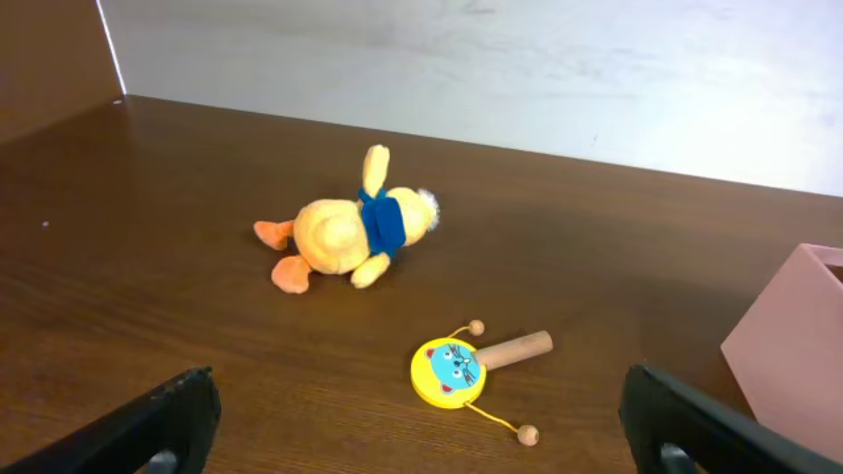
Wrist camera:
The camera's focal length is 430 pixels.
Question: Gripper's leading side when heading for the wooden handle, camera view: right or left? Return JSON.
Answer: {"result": "right"}

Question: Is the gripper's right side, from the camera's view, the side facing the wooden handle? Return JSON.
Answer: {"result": "yes"}

